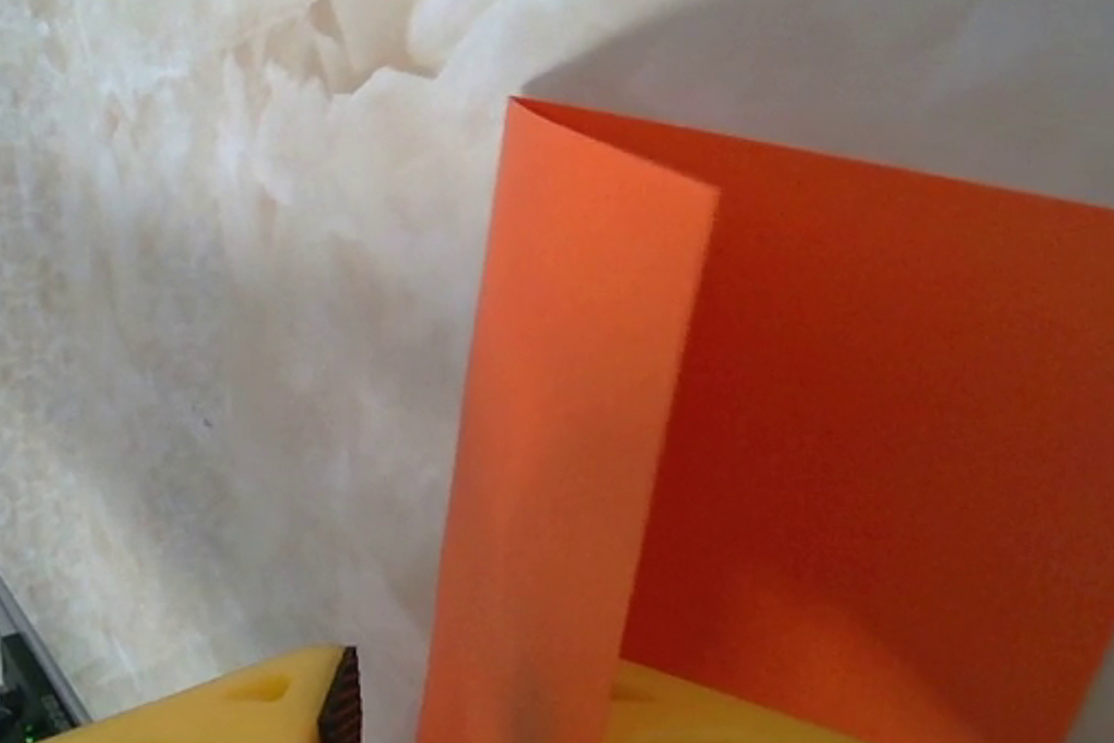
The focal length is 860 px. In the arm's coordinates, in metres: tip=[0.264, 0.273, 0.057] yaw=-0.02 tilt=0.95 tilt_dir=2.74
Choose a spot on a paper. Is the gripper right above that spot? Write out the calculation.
Paper: at (833, 484)
Going straight down, the gripper lands at: (685, 588)
Gap right in the image ≈ 0.019 m
Gap up in the image ≈ 0.019 m
Image right, in the arm's axes = (cos(yaw), sin(yaw)) = (cos(-0.02), sin(-0.02)) = (1.000, -0.020)
Image up, in the arm's axes = (-sin(yaw), cos(yaw)) = (0.020, 1.000)
Move = gap right × image right + gap up × image up = 0.019 × (1.000, -0.020) + 0.019 × (0.020, 1.000) = (0.019, 0.019) m
Target = tip + move = (0.264, 0.273) + (0.019, 0.019) = (0.283, 0.292) m
Distance to move = √(0.019² + 0.019²) = 0.027 m
Lined up (within 0.02 m)? 0.027 ≥ 0.02, so no
